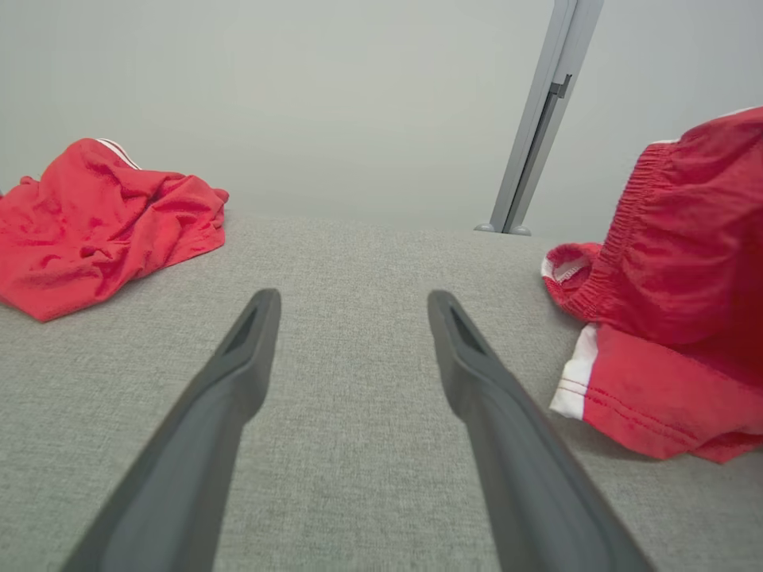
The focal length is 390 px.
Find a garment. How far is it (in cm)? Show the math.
Position in the image: (722, 292)
Endpoints: (708, 121), (708, 458)
Size in pixels = 458 - 121 = 337 px
True size ≈ 18.5 cm
Distance = focal length · true size / size in pixels = 390 · 18.5 / 337 = 21.4 cm
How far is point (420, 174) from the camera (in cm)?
67.8
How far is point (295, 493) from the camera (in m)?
0.177
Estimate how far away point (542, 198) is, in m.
0.701
